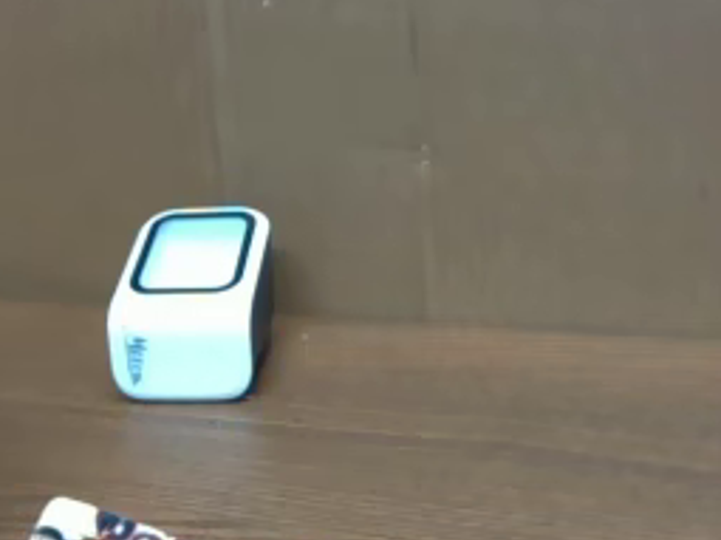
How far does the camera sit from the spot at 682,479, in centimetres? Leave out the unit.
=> 46
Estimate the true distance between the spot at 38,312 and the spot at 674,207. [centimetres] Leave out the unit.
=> 48
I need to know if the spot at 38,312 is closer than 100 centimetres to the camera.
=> yes
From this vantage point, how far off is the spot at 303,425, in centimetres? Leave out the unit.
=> 53
